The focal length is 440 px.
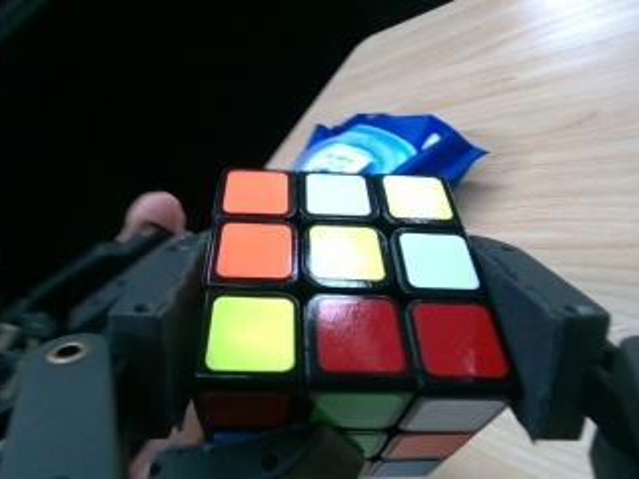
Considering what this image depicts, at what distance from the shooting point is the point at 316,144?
42.0 cm

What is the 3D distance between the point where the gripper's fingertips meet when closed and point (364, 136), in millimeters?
257

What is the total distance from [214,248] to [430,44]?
47.3cm

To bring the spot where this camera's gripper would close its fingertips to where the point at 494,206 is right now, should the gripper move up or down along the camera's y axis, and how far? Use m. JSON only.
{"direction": "up", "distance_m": 0.027}

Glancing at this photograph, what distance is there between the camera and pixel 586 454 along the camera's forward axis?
16.9 centimetres

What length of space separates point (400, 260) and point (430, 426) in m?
0.03

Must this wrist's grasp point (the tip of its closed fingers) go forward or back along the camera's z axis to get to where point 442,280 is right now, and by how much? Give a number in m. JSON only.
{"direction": "back", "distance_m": 0.021}

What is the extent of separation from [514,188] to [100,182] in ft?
3.25

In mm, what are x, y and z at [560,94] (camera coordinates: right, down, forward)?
(166, -100, 305)

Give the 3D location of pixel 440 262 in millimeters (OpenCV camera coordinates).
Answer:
(26, 5, 95)

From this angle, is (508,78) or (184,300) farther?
(508,78)

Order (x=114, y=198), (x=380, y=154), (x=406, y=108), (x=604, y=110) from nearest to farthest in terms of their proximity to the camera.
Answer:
(x=604, y=110)
(x=380, y=154)
(x=406, y=108)
(x=114, y=198)

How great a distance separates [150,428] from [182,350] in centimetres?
1.4

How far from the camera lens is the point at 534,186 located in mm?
268

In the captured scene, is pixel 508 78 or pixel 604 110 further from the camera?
pixel 508 78

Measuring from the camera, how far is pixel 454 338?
8.3 centimetres

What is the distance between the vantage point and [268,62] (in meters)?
1.22

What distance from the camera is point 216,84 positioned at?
3.739ft

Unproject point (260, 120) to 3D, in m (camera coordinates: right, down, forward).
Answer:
(-0.168, -0.337, 1.223)

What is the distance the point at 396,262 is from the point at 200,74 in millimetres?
1155

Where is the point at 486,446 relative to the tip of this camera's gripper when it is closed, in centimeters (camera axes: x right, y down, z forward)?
(6.9, 8.4, 7.9)

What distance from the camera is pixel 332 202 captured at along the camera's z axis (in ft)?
0.37

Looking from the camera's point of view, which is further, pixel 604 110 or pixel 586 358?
pixel 604 110

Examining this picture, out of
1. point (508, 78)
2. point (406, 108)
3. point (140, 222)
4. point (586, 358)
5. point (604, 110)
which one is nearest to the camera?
point (586, 358)

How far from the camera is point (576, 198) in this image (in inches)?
9.62

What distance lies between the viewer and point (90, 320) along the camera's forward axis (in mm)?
134

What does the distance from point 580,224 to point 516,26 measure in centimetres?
25.1
